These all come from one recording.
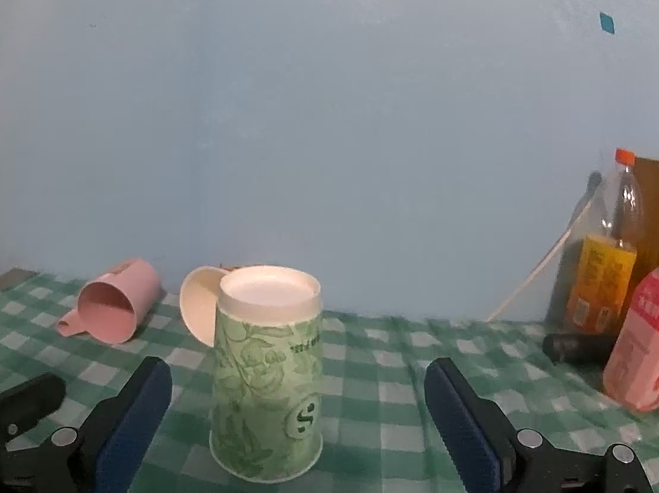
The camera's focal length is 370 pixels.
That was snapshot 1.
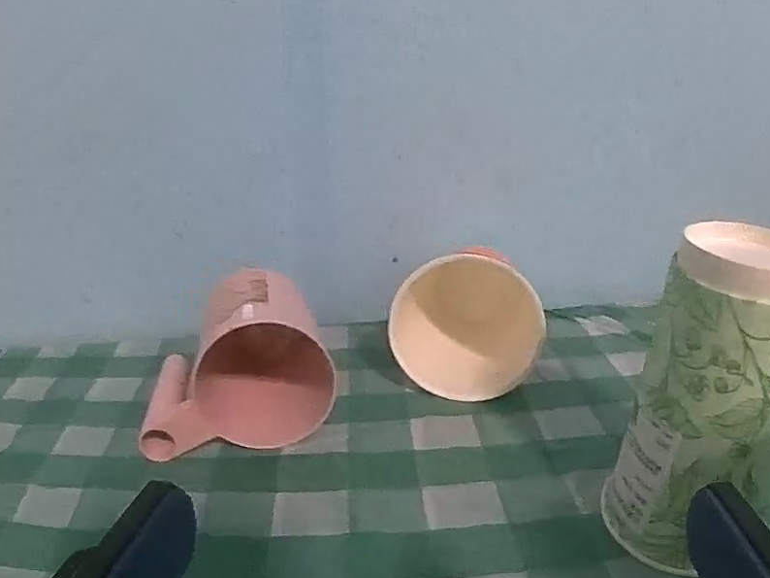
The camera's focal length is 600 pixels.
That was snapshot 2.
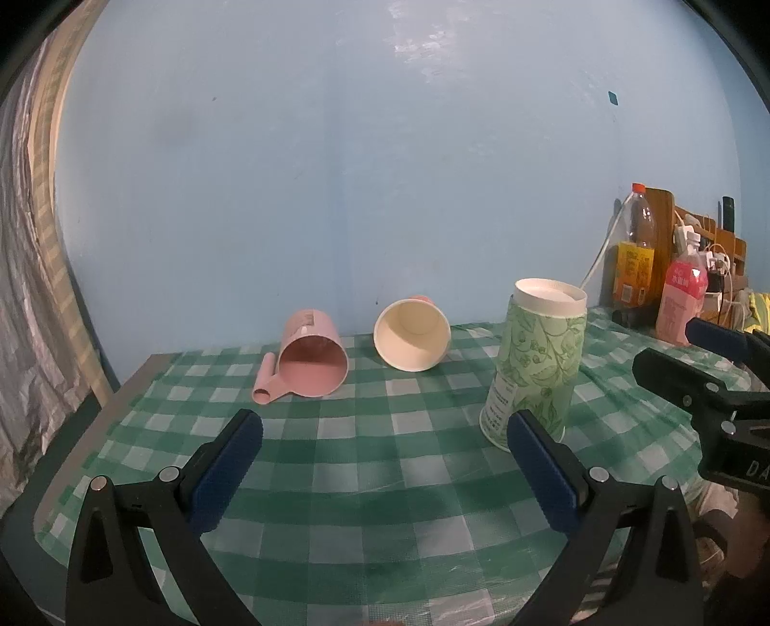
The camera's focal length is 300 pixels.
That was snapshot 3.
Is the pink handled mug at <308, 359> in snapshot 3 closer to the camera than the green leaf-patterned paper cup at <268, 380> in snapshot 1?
no
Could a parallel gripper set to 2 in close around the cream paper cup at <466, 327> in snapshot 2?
no
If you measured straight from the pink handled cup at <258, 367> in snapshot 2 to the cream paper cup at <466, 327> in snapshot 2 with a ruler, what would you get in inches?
5.3 in
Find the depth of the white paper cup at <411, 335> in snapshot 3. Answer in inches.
15.1 in
